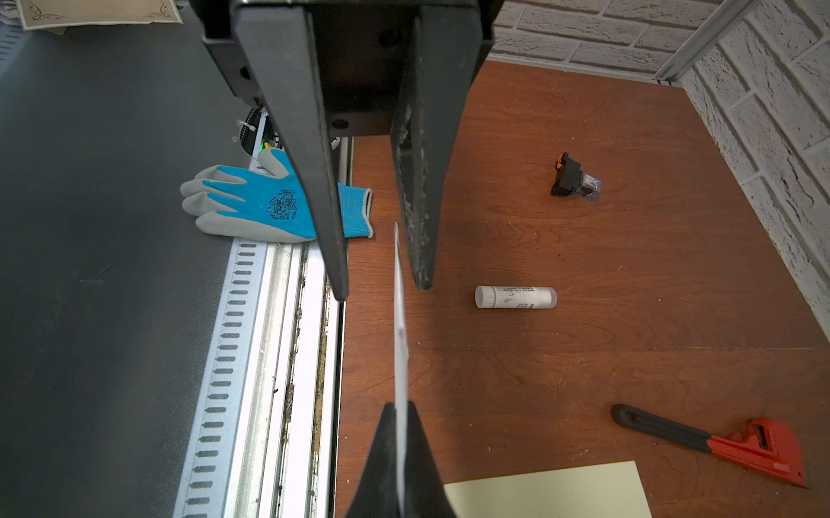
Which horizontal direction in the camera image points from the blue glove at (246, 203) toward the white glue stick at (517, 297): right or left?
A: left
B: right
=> B: right
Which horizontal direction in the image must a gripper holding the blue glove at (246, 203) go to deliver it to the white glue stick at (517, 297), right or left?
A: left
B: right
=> B: right
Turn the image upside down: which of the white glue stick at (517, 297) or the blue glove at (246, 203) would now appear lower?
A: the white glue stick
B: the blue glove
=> B: the blue glove
